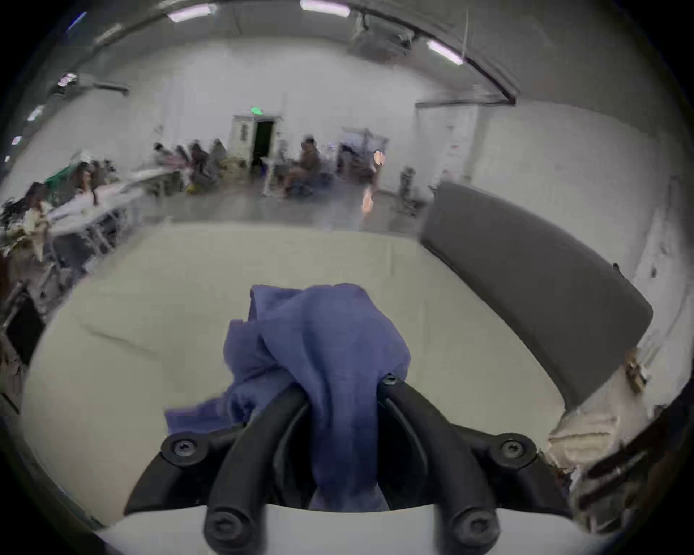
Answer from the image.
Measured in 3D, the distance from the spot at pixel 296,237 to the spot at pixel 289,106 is 6.4 metres.
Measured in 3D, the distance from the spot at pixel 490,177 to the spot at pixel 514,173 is 1.0 metres.
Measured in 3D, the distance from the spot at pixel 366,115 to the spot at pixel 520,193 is 5.6 metres.
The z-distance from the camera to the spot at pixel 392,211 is 4.9 metres.
